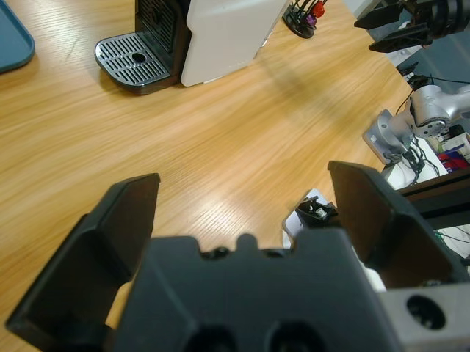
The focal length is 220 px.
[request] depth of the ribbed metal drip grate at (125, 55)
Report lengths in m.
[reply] 0.299 m.
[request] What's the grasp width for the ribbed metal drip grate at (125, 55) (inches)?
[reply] 3.2 in.
